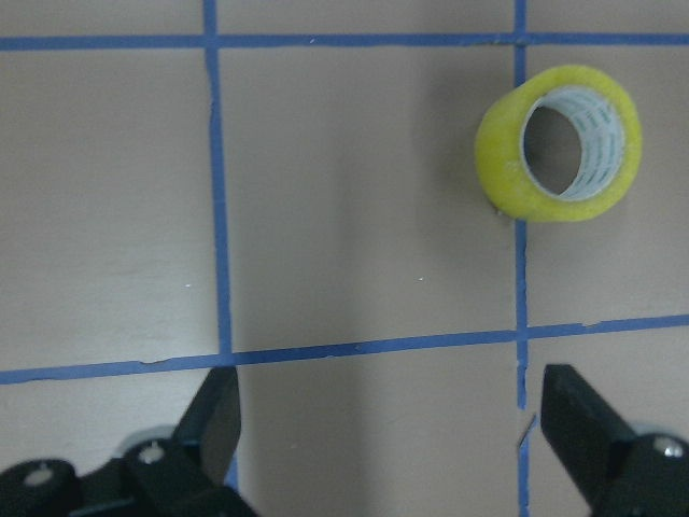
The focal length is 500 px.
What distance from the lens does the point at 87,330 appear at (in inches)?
14.73

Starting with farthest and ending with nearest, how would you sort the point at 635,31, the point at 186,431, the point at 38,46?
the point at 635,31 > the point at 38,46 > the point at 186,431

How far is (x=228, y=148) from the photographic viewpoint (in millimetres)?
380

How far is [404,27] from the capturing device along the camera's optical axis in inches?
15.40

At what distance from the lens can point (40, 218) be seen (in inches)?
14.41

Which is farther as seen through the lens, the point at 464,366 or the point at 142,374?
the point at 464,366

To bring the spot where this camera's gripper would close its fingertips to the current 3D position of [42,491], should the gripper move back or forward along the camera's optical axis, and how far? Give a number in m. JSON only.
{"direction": "back", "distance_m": 0.070}

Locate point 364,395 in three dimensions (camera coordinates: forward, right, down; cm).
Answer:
(40.4, 0.9, 11.1)

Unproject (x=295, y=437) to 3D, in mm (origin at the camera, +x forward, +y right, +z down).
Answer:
(399, -46, 143)

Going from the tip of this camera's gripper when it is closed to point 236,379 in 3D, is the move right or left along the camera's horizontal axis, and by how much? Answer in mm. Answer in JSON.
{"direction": "left", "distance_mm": 44}

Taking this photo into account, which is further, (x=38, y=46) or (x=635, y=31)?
(x=635, y=31)

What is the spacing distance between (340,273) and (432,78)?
16.9cm

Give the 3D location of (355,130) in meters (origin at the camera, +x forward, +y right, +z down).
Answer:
(0.391, 0.002, -0.098)

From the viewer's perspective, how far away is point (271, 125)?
0.383m

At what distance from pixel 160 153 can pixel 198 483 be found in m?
0.329

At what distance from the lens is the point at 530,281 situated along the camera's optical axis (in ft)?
1.366

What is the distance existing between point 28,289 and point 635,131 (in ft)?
1.507

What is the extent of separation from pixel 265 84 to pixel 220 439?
1.024ft

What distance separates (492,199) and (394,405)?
182 mm

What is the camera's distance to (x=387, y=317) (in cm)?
40.3

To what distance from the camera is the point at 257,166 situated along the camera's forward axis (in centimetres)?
38.4

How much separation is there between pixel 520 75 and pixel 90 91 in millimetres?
329

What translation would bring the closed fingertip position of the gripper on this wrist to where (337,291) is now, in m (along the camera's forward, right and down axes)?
(0.237, -0.024, -0.012)

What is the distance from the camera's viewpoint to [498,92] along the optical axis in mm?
404

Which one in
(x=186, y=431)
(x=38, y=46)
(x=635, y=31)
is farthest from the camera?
(x=635, y=31)

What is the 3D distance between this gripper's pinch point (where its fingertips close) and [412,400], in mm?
264

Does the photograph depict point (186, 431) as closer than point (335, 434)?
Yes
